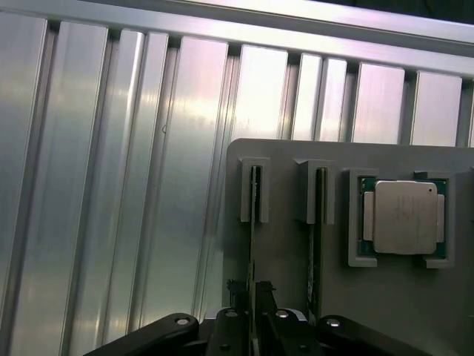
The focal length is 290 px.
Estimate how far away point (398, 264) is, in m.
0.183
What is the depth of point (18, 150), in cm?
18.4
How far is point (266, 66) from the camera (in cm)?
19.1
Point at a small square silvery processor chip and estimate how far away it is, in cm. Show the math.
Pixel: (405, 204)
Opposite edges: (404, 254), (406, 181)
Span in pixels = sqrt((406 - 404)**2 + (254 - 181)**2) = 73 px
Real span ~ 4.3 cm
Depth = focal length * real span / span in pixels = 290 * 4.3 / 73 = 17.1 cm
